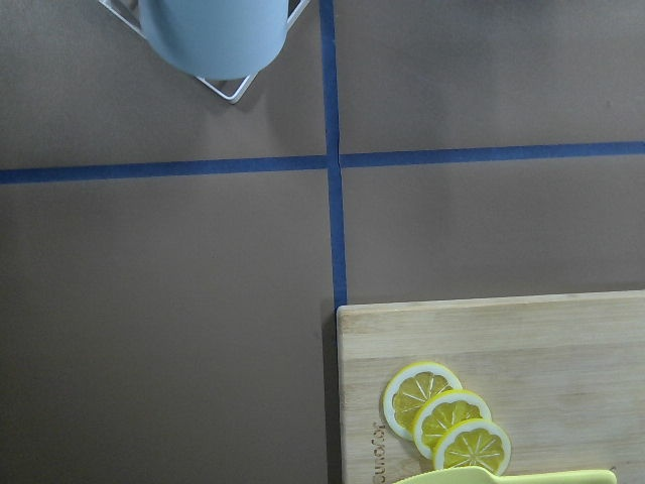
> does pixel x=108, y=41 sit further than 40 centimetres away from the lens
no
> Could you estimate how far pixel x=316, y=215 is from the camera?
about 34 centimetres
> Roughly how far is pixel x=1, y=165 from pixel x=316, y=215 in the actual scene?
about 22 centimetres
